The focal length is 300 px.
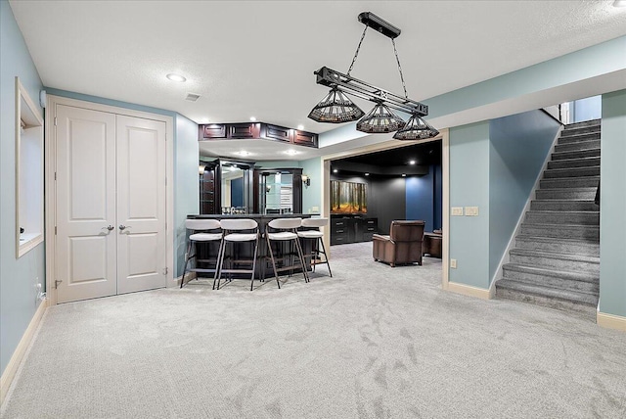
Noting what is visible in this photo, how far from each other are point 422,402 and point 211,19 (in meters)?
2.90

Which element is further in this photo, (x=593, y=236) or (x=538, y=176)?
(x=538, y=176)

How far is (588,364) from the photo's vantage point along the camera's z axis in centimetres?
218

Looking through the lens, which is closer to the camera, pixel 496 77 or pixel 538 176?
pixel 496 77

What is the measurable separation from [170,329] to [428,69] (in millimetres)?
3539

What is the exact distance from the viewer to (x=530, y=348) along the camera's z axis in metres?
2.44

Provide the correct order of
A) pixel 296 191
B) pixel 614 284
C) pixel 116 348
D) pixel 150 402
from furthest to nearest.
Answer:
pixel 296 191, pixel 614 284, pixel 116 348, pixel 150 402

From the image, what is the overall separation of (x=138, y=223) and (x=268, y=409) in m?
3.32

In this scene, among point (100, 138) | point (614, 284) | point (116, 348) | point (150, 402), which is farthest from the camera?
point (100, 138)

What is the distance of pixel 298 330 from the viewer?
2771 millimetres

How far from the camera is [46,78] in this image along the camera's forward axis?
3.26 meters

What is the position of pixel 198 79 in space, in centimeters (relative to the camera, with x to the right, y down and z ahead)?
(-125, -141, 330)

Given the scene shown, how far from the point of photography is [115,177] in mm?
3914

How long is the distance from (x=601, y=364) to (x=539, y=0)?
257 cm

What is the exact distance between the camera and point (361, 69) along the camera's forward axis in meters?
3.08

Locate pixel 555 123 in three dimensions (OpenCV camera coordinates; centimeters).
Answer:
(424, -150, 532)

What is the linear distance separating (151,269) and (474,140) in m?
4.66

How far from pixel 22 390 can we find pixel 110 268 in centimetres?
218

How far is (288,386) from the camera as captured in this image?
1.90 meters

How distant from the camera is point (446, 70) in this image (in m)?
3.08

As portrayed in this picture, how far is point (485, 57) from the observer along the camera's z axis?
2.78 metres

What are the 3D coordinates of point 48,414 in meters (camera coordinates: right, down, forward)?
(-1.44, 1.12, 1.65)
